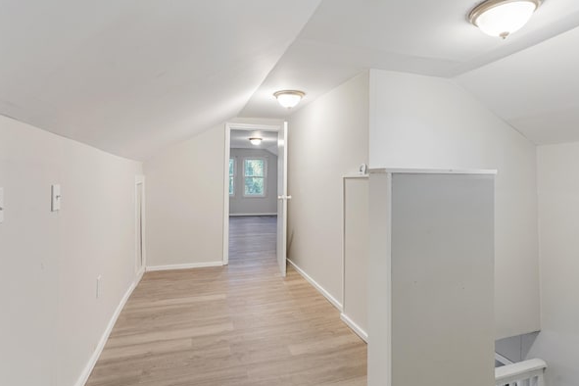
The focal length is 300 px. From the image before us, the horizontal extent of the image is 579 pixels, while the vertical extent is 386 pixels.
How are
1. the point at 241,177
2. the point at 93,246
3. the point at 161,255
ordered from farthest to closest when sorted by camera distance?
the point at 241,177, the point at 161,255, the point at 93,246

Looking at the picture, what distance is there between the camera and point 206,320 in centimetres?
256

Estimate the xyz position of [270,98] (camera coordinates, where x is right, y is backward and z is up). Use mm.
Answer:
(-202, -3258, 1031)

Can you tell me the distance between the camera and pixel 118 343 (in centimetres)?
220

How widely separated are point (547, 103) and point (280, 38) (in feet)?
7.22

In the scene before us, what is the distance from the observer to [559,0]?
1.48 meters

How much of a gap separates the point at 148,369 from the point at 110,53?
6.15 ft

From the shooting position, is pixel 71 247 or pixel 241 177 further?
pixel 241 177

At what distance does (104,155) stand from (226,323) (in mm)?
1634

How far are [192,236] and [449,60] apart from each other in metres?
3.51

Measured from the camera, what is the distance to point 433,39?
1.89 metres

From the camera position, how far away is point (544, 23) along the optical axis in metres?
1.70

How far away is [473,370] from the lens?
1.41 metres

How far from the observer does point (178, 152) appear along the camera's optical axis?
400cm

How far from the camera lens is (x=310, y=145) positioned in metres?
3.58

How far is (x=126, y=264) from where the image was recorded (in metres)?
2.97

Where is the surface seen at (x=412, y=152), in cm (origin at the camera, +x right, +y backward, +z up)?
(103, -248, 34)

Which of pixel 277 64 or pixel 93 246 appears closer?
pixel 93 246

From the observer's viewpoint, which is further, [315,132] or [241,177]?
[241,177]

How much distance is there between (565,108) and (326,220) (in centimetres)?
218

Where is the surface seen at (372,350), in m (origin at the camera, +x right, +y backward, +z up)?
(0.39, -1.38, -0.73)

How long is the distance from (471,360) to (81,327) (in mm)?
2085

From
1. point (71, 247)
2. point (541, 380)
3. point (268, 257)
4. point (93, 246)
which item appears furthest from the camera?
point (268, 257)
